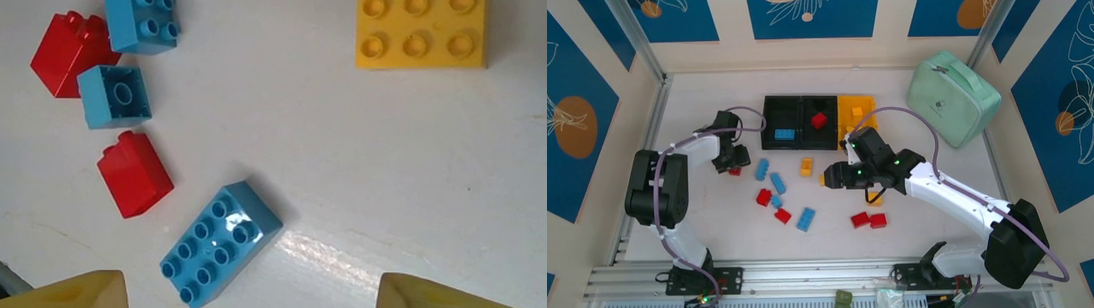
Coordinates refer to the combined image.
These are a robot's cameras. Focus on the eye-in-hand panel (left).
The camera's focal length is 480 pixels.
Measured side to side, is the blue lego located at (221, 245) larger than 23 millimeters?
Yes.
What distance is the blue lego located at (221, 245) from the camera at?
About 236 millimeters.
